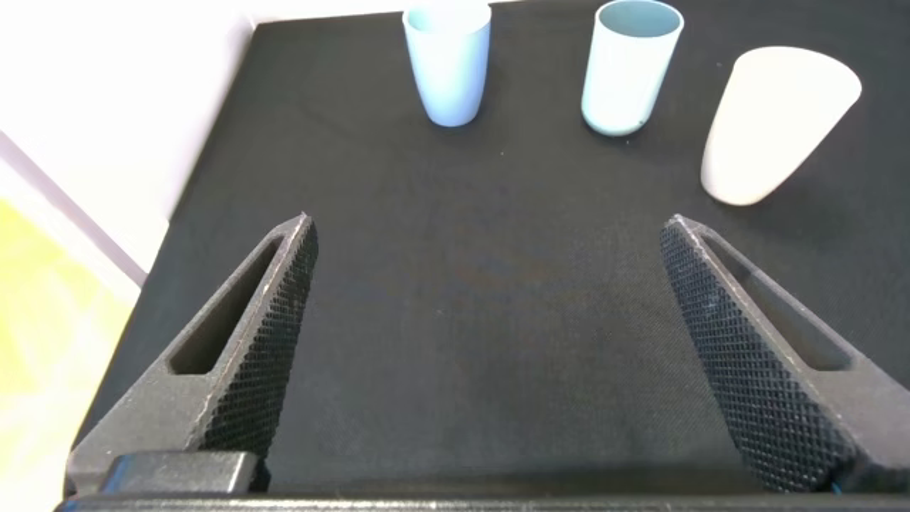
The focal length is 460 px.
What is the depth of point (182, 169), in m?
0.473
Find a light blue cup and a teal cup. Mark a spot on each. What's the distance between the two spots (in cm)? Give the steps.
Light blue cup: pixel (448, 63), depth ≈ 41.3 cm
Teal cup: pixel (632, 64), depth ≈ 37.6 cm
Offset across the image ≈ 15.2 cm
Depth offset = 41.3 − 37.6 = 3.7 cm
Straight-line distance = √(offset across the image² + depth offset²) = √(15.2² + 3.7²) = 15.6 cm
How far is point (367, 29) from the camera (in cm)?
68.0
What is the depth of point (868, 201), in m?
0.367
